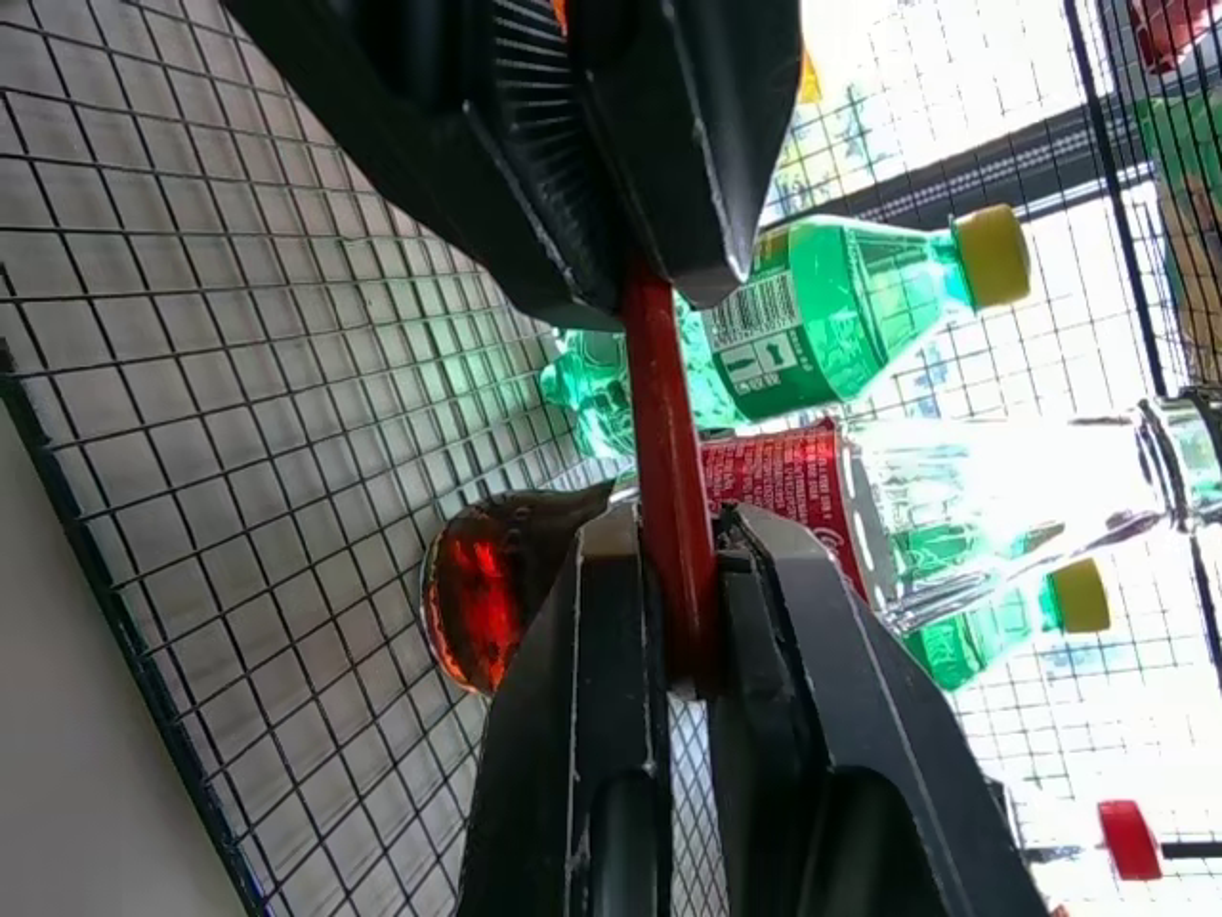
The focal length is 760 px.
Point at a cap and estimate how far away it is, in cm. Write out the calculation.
Location: (990, 239)
Edge pixels: (982, 211), (1008, 303)
Apparent span = sqrt((1008 - 982)^2 + (303 - 211)^2) = 96 px
Real span: about 2.9 cm
Distance from the camera = focal length * real span / apparent span = 760 * 2.9 / 96 = 23.0 cm
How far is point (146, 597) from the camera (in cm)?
13.1
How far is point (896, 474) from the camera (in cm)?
15.6
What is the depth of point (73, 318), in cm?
13.2
